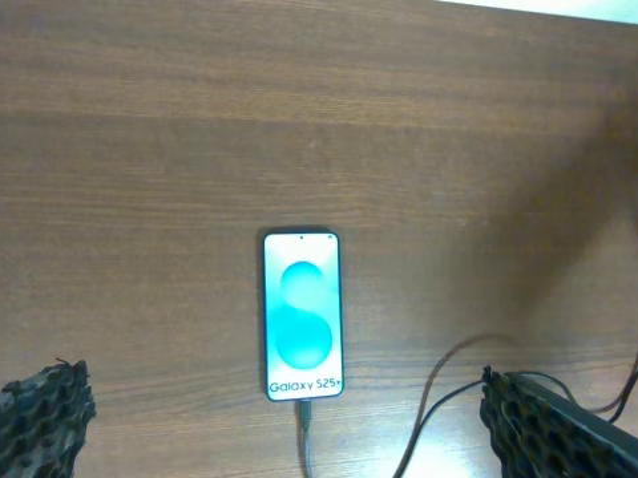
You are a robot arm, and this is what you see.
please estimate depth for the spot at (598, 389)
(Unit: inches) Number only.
20.0
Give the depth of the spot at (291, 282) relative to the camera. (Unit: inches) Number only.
16.2
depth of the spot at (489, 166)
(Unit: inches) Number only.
19.4
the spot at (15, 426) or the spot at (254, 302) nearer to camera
spot at (15, 426)
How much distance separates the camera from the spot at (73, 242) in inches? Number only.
14.6
